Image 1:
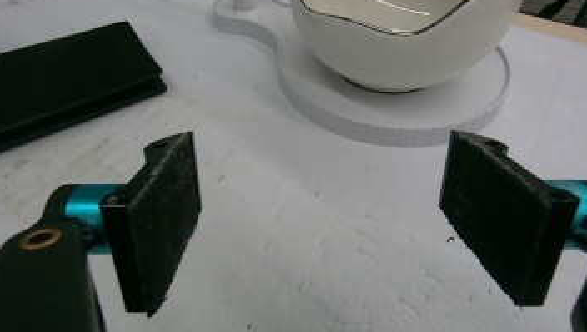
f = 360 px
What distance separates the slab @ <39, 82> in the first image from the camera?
The slab @ <39, 82> in the first image is at a depth of 10.0 inches.
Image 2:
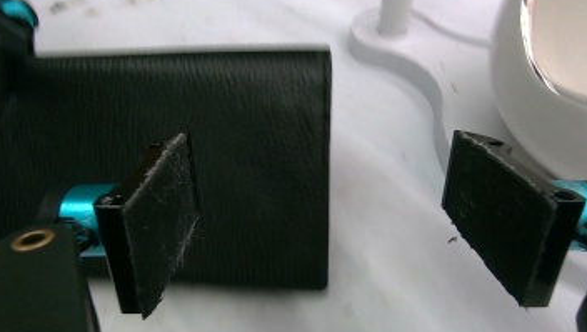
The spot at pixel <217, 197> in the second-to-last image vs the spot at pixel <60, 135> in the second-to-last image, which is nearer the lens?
Of the two, the spot at pixel <217, 197> in the second-to-last image and the spot at pixel <60, 135> in the second-to-last image, the one nearest the camera is the spot at pixel <217, 197> in the second-to-last image.
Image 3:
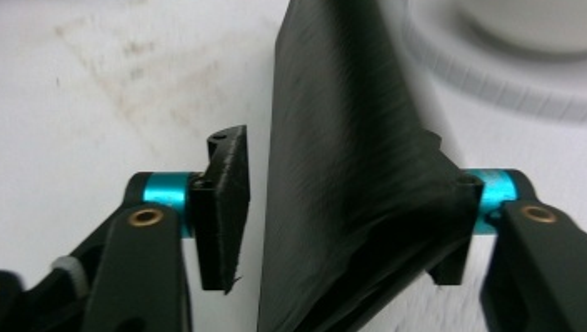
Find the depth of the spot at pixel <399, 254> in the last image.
The picture puts the spot at pixel <399, 254> in the last image at a depth of 3.0 inches.
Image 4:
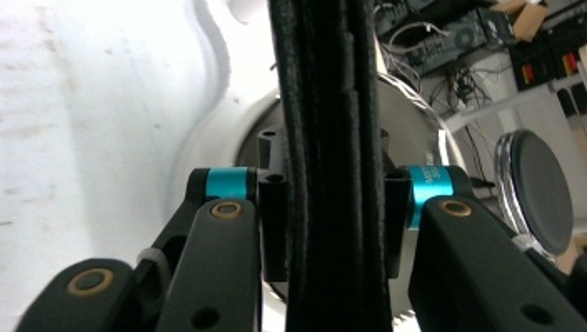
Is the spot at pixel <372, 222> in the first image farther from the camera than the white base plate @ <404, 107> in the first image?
No
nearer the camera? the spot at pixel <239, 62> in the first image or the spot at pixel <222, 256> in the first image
Of the spot at pixel <239, 62> in the first image and the spot at pixel <222, 256> in the first image, the lower depth value goes to the spot at pixel <222, 256> in the first image.
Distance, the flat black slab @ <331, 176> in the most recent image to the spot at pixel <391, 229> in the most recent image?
A straight line from the flat black slab @ <331, 176> in the most recent image to the spot at pixel <391, 229> in the most recent image would be 1.1 inches long.
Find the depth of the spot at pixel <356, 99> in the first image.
Looking through the camera, the spot at pixel <356, 99> in the first image is about 9.4 inches away.
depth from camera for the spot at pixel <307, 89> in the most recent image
The spot at pixel <307, 89> in the most recent image appears at a camera distance of 2.7 inches.
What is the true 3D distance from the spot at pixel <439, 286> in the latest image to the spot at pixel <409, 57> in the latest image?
Taking depth into account, the spot at pixel <439, 286> in the latest image and the spot at pixel <409, 57> in the latest image are 66.6 inches apart.
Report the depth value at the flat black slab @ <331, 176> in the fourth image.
From where the picture was taken, the flat black slab @ <331, 176> in the fourth image is about 2.8 inches away.
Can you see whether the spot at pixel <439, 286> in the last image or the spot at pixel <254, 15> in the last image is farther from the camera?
From the camera's viewpoint, the farther of the spot at pixel <439, 286> in the last image and the spot at pixel <254, 15> in the last image is the spot at pixel <254, 15> in the last image.
